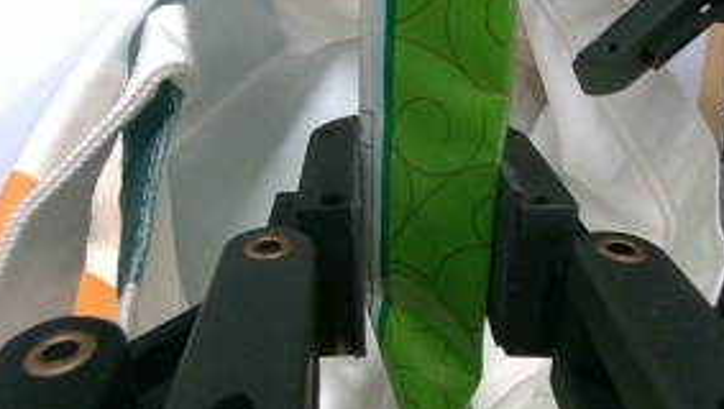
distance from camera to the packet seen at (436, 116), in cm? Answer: Around 8.8 centimeters
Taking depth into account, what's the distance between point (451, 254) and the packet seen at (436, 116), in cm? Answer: Around 2.4 centimeters
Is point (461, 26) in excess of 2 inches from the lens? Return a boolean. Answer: True
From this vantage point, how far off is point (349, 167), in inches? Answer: Around 3.7 inches
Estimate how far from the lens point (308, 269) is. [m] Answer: Around 0.073 meters
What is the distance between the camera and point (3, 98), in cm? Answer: Around 25.8 centimeters
